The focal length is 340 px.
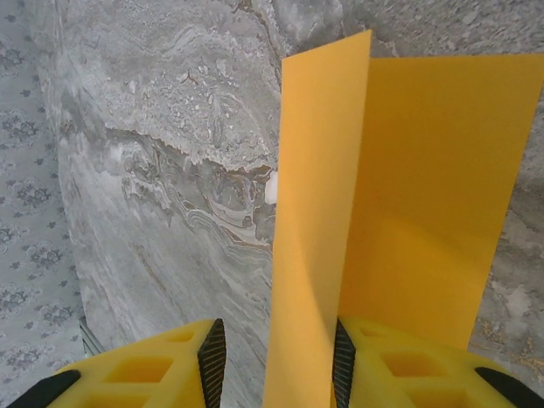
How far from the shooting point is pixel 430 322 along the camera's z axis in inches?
4.73

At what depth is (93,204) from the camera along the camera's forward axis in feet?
1.407

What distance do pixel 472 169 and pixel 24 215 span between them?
0.697 metres

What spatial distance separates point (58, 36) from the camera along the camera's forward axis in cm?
40.6

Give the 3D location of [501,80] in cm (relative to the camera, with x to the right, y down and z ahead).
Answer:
(6.2, -3.3, 9.1)

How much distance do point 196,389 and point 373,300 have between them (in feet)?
0.278

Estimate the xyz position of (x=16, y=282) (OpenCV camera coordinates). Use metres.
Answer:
(-0.449, 0.138, 0.595)

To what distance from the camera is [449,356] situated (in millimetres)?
67

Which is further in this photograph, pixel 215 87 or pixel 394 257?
pixel 215 87

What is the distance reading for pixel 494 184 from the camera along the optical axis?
0.318ft

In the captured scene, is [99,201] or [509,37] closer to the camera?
[509,37]

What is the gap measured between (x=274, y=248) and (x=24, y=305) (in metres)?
0.638

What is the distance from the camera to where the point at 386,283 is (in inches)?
4.98

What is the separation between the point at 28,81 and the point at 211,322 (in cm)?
67.7

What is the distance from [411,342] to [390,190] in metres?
0.058

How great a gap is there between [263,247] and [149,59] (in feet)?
0.539

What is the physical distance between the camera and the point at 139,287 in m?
0.357

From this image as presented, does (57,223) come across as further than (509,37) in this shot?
Yes

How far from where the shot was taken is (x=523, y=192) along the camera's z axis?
3.73 inches

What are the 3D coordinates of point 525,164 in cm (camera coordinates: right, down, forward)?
(7.0, -1.1, 9.3)

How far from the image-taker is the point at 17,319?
0.602m

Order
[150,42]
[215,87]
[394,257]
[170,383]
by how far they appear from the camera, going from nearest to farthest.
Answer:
[170,383] < [394,257] < [215,87] < [150,42]

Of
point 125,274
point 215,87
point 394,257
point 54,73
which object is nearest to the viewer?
point 394,257
